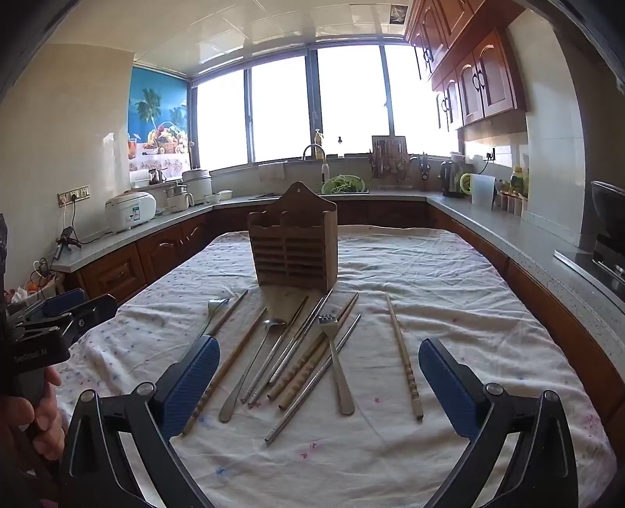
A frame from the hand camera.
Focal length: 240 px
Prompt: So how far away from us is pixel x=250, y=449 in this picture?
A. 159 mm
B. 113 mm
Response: A.

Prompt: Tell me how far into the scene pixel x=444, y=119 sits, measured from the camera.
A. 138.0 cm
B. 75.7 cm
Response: A.

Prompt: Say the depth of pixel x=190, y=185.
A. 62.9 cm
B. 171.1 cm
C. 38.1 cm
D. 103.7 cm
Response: B.

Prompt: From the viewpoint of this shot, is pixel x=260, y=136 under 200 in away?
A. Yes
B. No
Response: A.

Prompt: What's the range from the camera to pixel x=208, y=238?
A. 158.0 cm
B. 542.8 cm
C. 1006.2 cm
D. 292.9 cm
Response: A.

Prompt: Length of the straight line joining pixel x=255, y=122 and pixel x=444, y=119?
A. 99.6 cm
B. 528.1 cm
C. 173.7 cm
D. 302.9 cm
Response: C.

